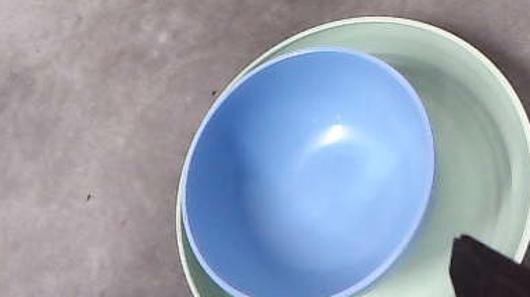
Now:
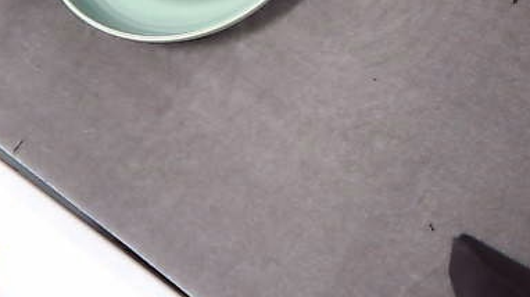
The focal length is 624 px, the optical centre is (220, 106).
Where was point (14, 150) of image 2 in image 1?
out of view
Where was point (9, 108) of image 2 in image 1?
out of view
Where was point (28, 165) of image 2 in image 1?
out of view
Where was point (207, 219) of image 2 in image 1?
out of view
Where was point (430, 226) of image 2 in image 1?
out of view
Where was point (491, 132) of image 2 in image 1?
out of view
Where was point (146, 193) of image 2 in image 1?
out of view
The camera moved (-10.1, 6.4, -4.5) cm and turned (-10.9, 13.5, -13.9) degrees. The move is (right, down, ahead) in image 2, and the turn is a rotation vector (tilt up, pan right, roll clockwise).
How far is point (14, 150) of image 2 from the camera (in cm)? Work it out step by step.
Match in image 1: out of view, so can't triangulate
Depth by eye: about 42.1 cm
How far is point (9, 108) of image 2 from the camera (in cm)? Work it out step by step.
Match in image 1: out of view, so can't triangulate
Depth by eye: about 43.4 cm
